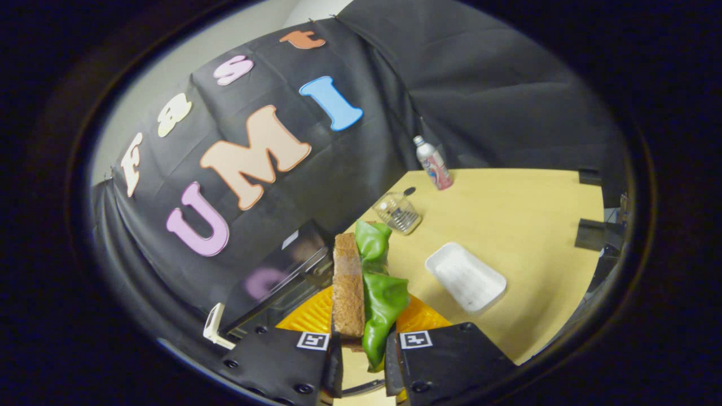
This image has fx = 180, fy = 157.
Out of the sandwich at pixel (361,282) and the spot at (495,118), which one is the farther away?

the spot at (495,118)

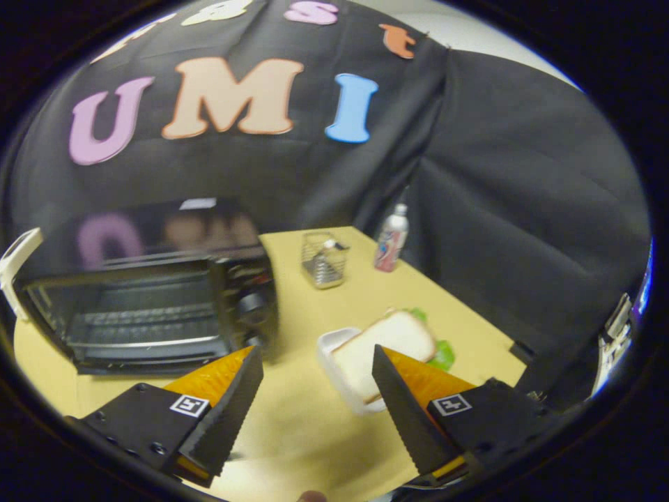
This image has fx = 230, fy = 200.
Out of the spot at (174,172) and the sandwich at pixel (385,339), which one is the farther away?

the spot at (174,172)

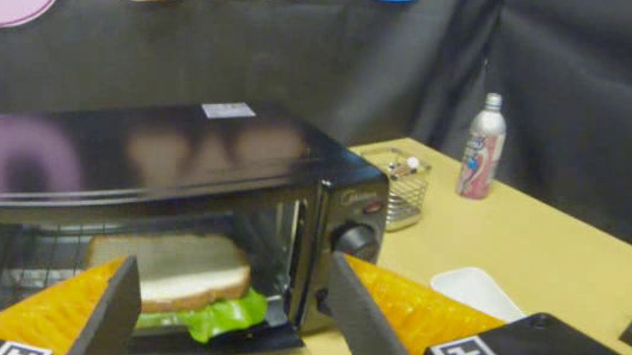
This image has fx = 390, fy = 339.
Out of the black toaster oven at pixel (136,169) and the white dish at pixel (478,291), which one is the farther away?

the white dish

